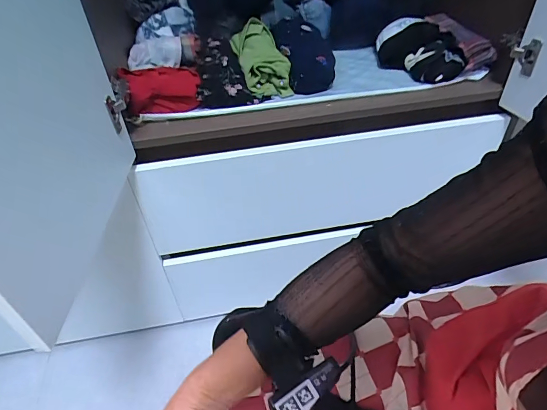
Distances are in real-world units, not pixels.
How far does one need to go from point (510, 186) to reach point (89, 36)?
0.558m

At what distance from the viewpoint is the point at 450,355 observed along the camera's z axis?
1.311 feet

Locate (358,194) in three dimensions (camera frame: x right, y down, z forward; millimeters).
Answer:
(187, -24, 868)

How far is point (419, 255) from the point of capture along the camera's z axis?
302 mm

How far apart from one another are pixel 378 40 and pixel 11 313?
81.1cm

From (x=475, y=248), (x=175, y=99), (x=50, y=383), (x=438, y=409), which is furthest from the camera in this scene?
(x=50, y=383)

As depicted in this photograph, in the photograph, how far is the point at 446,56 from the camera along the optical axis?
0.745 metres

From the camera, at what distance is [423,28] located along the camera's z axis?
2.721 feet

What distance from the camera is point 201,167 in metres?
0.740

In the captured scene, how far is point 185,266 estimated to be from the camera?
915 mm

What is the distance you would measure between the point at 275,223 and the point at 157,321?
44.2 centimetres

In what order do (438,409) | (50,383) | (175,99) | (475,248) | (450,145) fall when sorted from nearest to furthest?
(475,248), (438,409), (175,99), (450,145), (50,383)

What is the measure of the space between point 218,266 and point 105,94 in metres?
0.470

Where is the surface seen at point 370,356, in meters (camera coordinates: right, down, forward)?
(0.112, 0.175, 0.451)

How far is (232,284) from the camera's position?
0.976 m

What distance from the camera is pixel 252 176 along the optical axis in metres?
0.776

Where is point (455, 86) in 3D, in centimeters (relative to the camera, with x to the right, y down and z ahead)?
(35.6, -23.3, 76.8)

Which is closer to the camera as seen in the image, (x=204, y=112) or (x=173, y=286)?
(x=204, y=112)

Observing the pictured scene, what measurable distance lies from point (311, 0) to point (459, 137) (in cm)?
46.4

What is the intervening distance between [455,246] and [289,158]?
19.66 inches

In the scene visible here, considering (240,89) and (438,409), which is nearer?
(438,409)

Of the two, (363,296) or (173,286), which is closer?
(363,296)

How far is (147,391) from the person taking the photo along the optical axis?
3.196ft
